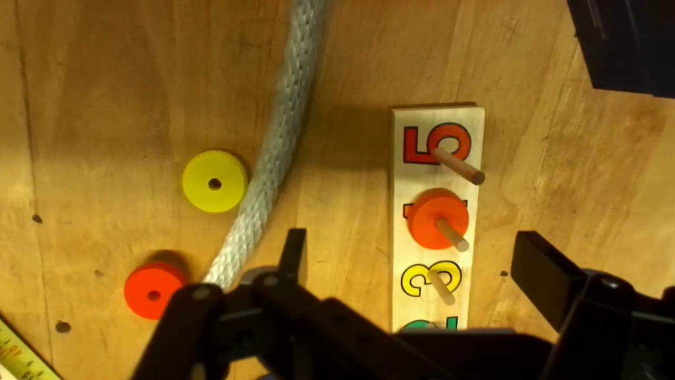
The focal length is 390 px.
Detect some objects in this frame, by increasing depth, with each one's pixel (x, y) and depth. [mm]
- gray braided rope: [295, 78], 206 mm
- yellow wooden disc: [215, 181], 227 mm
- orange wooden disc: [432, 205], 231 mm
- orange wooden disc: [148, 290], 231 mm
- wooden number peg board: [434, 214], 232 mm

